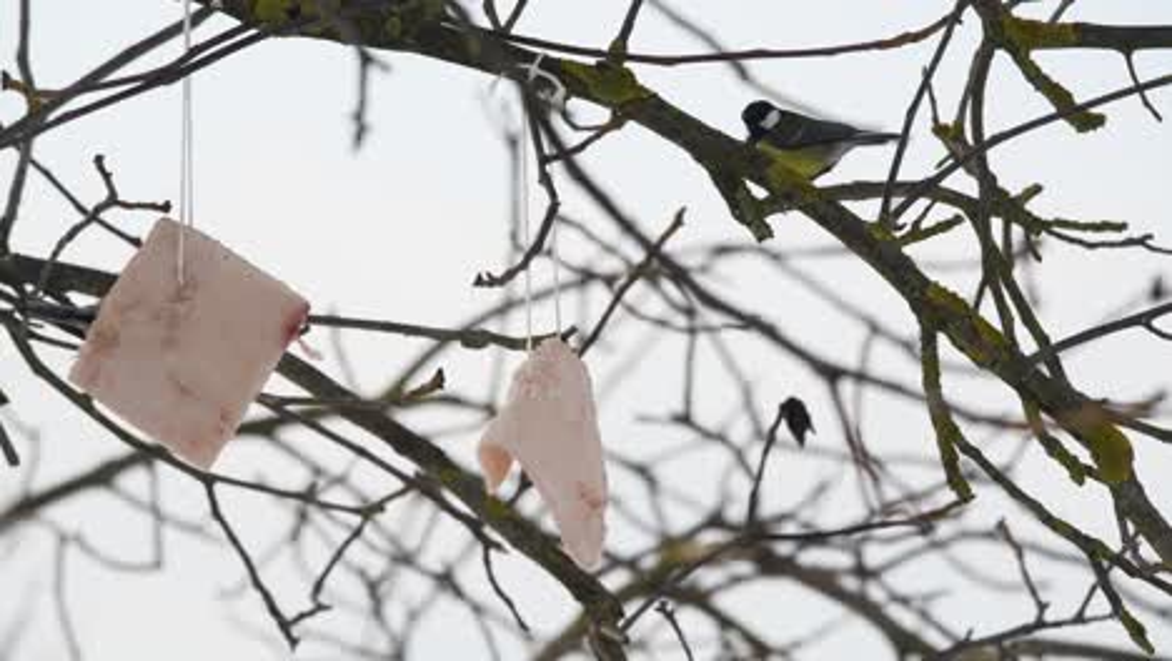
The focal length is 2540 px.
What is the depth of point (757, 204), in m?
1.276
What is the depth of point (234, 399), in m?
1.103
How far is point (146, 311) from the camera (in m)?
1.089
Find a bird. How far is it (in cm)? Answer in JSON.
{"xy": [805, 138], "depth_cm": 213.3}
